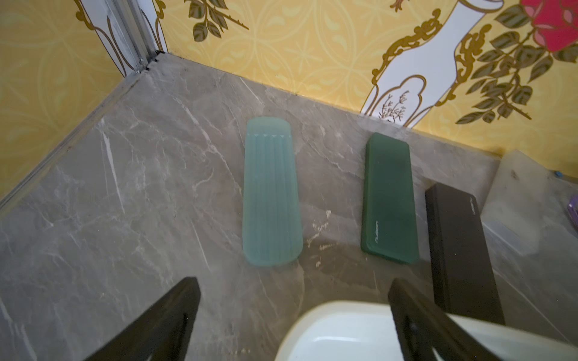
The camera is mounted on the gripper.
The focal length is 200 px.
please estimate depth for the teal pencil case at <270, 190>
Around 0.297 m.
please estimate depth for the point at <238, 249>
Around 0.250 m.
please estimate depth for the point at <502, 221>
Around 0.313 m.
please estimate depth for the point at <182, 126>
Around 0.325 m.
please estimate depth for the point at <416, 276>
Around 0.273 m.
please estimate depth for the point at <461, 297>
Around 0.244 m.
